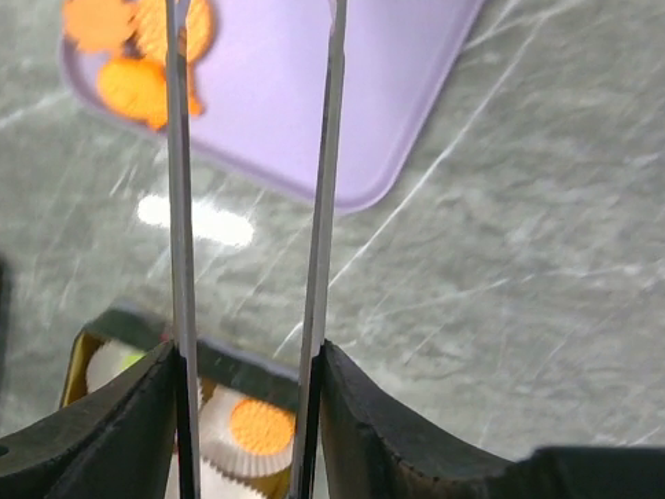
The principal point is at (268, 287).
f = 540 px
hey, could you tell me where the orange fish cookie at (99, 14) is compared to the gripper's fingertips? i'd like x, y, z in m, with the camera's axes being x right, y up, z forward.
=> (-0.092, 0.177, 0.162)
